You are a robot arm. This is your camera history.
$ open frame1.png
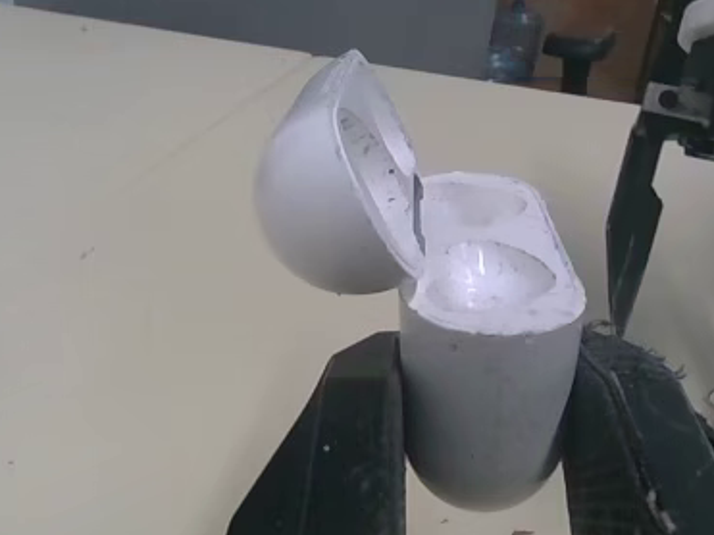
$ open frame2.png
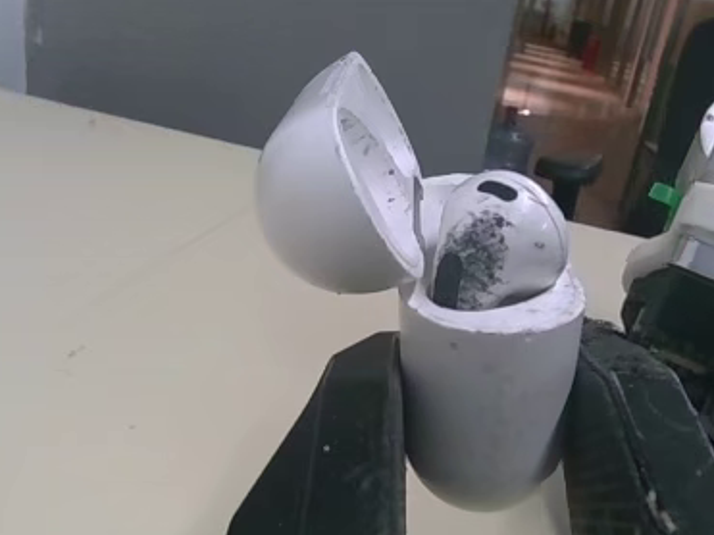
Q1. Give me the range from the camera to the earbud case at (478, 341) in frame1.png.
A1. 0.074 m.

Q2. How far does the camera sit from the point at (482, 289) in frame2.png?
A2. 0.076 m.

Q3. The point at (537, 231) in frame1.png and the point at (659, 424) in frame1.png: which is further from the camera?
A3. The point at (537, 231) in frame1.png.

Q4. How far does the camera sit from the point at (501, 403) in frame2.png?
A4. 0.076 m.

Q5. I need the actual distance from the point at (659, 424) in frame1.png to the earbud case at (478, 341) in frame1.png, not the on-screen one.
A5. 0.019 m.

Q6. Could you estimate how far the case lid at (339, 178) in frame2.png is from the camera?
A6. 0.071 m.

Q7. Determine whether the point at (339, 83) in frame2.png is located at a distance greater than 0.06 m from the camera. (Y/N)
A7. Y.

